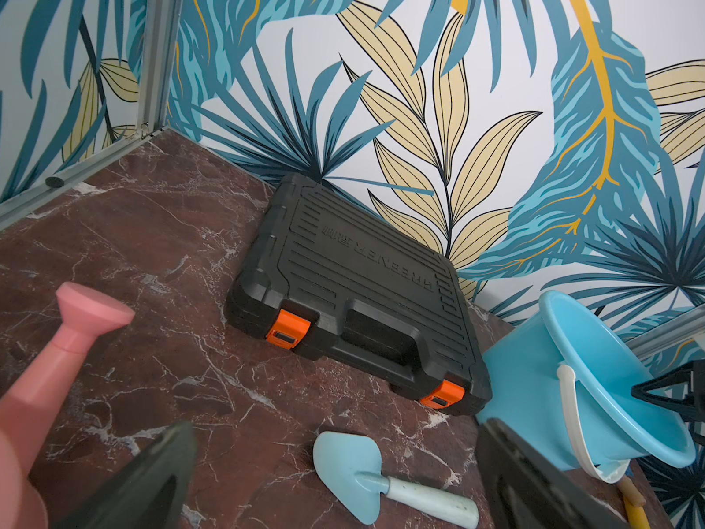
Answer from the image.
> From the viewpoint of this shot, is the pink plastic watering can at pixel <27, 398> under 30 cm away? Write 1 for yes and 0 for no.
1
